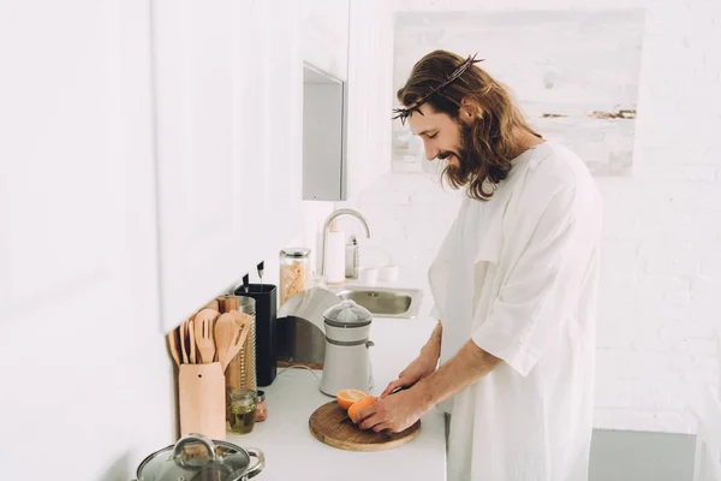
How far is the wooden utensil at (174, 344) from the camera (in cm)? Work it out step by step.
Edges: (174, 329), (178, 366)
Actual size ≈ 7.0 cm
Size in the image = √((178 − 174)² + (366 − 329)²) = 37 px
Focal length ≈ 670 px
Depth = focal length × actual size ÷ size in the image = 670 × 7.0 ÷ 37 = 126.8 cm
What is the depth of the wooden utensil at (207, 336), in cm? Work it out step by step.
Edges: (207, 307), (201, 363)
Actual size ≈ 10.7 cm
Size in the image = √((207 − 201)² + (363 − 307)²) = 56 px
Depth = focal length × actual size ÷ size in the image = 670 × 10.7 ÷ 56 = 128.0 cm
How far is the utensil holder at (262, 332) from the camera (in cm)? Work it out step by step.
Edges: (258, 283), (258, 386)
Actual size ≈ 26.2 cm
Size in the image = 386 − 283 = 103 px
Depth = focal length × actual size ÷ size in the image = 670 × 26.2 ÷ 103 = 170.4 cm
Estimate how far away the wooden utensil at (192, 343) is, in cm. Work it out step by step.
Edges: (189, 318), (193, 363)
Actual size ≈ 8.6 cm
Size in the image = √((193 − 189)² + (363 − 318)²) = 45 px
Depth = focal length × actual size ÷ size in the image = 670 × 8.6 ÷ 45 = 128.0 cm
